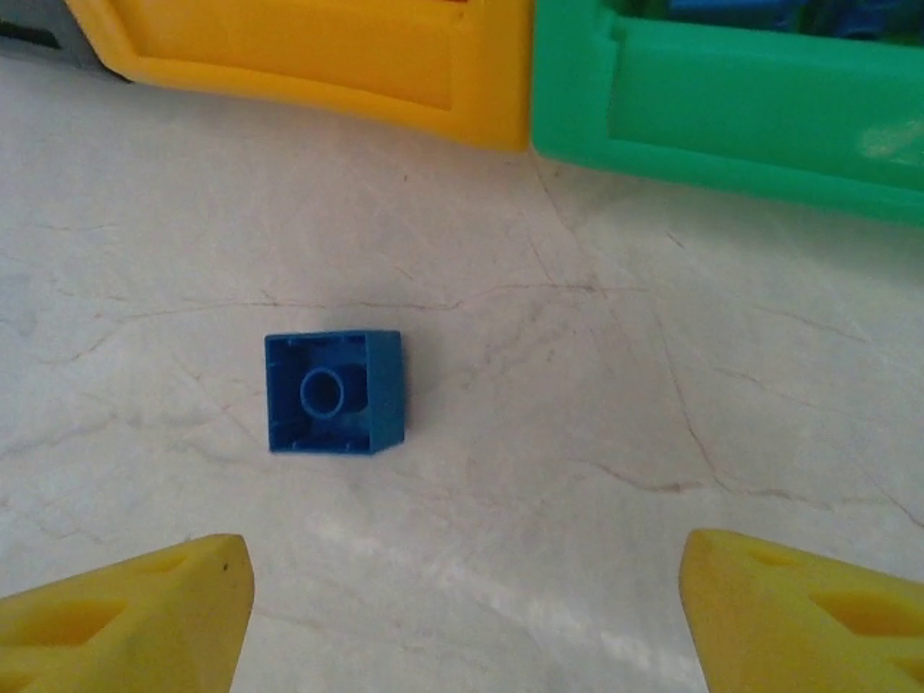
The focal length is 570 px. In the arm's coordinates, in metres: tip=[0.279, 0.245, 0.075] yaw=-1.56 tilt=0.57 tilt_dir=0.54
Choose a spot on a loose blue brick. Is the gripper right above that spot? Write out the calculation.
Loose blue brick: pixel (334, 391)
Spot straight below the gripper: (535, 484)
Error right in the picture: about -0.051 m
Error up in the picture: about 0.026 m
Picture right, in the arm's axes = (cos(yaw), sin(yaw)) = (cos(-1.56), sin(-1.56)) = (0.011, -1.000)
Picture up, in the arm's axes = (-sin(yaw), cos(yaw)) = (1.000, 0.011)
Move = error right * picture right + error up * picture up = -0.051 * (0.011, -1.000) + 0.026 * (1.000, 0.011) = (0.025, 0.051) m
New position = tip + move = (0.279, 0.245) + (0.025, 0.051) = (0.304, 0.296) m
Length of the move = sqrt(0.025^2 + 0.051^2) = 0.057 m
Lined up (within 0.02 m)? 0.057 >= 0.02, so no
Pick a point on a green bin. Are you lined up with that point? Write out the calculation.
Green bin: pixel (722, 101)
Spot straight below the gripper: (535, 484)
Error right in the picture: about 0.043 m
Error up in the picture: about 0.078 m
Picture right, in the arm's axes = (cos(yaw), sin(yaw)) = (cos(-1.56), sin(-1.56)) = (0.011, -1.000)
Picture up, in the arm's axes = (-sin(yaw), cos(yaw)) = (1.000, 0.011)
Move = error right * picture right + error up * picture up = 0.043 * (0.011, -1.000) + 0.078 * (1.000, 0.011) = (0.078, -0.042) m
New position = tip + move = (0.279, 0.245) + (0.078, -0.042) = (0.357, 0.203) m
Length of the move = sqrt(0.078^2 + (-0.042)^2) = 0.089 m
Lined up (within 0.02 m)? 0.089 >= 0.02, so no
